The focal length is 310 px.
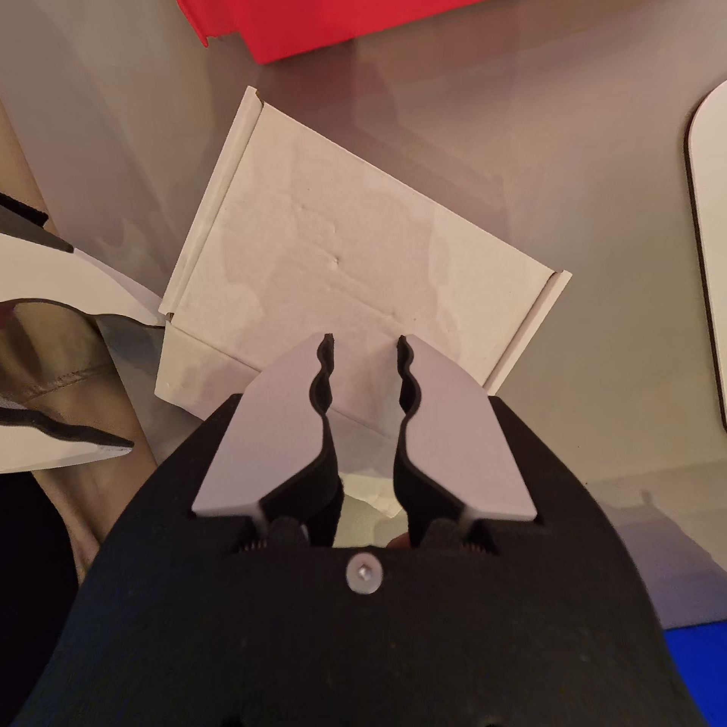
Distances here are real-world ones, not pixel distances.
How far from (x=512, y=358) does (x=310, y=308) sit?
9.7 cm

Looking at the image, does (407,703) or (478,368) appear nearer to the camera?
(407,703)

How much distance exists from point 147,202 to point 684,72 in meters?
0.316

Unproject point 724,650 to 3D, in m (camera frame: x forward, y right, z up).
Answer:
(0.205, 0.243, -0.193)

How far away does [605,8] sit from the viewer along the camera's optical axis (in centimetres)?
16.6

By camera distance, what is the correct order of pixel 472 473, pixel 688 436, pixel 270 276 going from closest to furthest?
pixel 472 473, pixel 270 276, pixel 688 436

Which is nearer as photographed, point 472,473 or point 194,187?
point 472,473

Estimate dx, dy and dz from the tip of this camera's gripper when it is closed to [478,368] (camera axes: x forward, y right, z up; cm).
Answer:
(0.3, 5.5, -1.3)

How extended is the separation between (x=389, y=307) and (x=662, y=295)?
180mm

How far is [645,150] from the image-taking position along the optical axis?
0.579 feet

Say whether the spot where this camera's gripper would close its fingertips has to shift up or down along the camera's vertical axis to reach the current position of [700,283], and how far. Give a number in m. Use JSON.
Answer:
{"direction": "up", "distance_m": 0.039}

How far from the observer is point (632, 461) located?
0.206m

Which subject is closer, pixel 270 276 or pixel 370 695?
pixel 370 695

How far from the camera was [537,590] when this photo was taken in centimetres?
4.8

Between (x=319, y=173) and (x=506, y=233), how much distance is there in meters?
0.118

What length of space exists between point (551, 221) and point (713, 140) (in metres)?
0.095

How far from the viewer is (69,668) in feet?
0.139

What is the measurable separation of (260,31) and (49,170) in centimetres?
14.7

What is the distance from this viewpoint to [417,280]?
14.0 centimetres

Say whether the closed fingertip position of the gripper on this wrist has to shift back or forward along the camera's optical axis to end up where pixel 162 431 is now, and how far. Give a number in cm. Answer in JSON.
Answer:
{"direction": "forward", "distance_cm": 6.2}

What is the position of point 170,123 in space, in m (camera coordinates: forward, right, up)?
(0.176, -0.112, 0.139)

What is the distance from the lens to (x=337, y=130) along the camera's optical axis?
6.96 inches

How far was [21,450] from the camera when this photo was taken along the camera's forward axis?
128mm

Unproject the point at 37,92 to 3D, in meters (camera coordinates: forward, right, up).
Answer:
(0.174, -0.186, 0.154)

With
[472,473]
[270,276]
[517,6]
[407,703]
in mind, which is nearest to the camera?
[407,703]

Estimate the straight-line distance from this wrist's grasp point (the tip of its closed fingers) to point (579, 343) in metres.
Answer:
0.147

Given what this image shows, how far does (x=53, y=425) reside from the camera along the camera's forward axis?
14.0cm
